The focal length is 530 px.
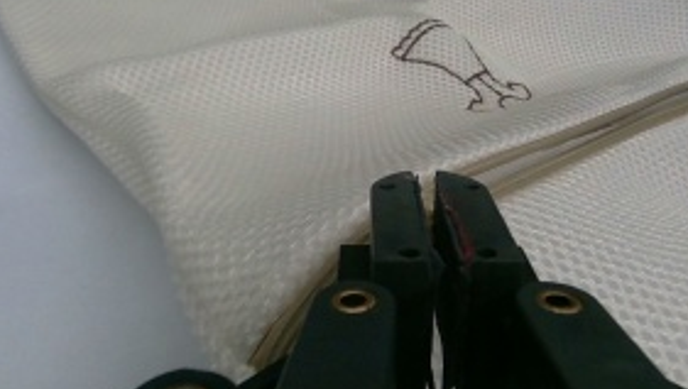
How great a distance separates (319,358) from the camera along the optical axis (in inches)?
2.48

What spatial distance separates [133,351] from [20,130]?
0.386 feet

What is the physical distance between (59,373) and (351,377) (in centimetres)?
15.1

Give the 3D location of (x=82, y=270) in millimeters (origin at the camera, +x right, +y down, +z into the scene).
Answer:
(-95, 28, 198)

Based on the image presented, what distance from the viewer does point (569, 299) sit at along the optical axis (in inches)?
2.84

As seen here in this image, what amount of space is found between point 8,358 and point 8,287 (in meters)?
0.03

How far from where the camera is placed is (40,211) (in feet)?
0.69

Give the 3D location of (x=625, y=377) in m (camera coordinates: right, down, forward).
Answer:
(0.031, 0.020, 0.056)

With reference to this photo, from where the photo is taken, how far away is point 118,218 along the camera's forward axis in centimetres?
21.5

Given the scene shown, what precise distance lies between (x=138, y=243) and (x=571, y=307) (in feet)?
0.58

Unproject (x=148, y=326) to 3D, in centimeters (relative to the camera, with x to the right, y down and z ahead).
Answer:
(-6.8, 4.6, 18.9)

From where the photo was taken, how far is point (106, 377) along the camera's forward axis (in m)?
0.18

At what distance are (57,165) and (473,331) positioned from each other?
0.673 feet

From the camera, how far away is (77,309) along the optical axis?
0.619ft

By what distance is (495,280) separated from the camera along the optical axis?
77mm

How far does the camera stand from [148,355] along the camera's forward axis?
0.18 meters

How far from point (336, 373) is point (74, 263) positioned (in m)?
0.17

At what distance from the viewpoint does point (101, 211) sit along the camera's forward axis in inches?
8.51
